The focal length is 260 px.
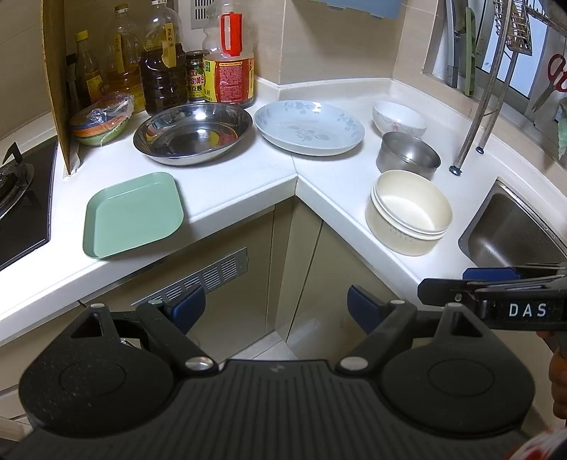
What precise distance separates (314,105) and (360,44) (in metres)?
0.265

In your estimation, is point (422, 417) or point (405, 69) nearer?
point (422, 417)

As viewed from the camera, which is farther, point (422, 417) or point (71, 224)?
point (71, 224)

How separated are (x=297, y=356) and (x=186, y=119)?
2.833ft

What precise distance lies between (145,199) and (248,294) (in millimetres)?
353

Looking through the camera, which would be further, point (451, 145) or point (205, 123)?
point (451, 145)

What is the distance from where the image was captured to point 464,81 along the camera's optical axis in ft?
1.928

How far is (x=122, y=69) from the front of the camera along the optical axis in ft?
1.498

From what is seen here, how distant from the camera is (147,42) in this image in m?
0.406

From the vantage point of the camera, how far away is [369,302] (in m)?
0.110

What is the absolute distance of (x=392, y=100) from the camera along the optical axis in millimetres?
719

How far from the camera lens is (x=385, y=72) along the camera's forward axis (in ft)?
2.276

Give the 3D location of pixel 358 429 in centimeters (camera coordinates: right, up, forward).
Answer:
(1.6, -4.0, 3.9)

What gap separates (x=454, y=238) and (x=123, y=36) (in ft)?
2.475

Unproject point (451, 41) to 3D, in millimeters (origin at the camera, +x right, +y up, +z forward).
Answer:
(503, 532, 506)

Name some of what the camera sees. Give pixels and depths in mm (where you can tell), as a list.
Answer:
- green square plate (133, 214): 314 mm
- cardboard panel (59, 85)
- white flowered bowl (399, 119)
- steel pan-like plate (193, 133): 458 mm
- gas stove (14, 198)
- pale blue flowered plate (308, 127): 488 mm

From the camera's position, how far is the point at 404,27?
589 millimetres

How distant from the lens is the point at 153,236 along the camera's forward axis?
28.3cm
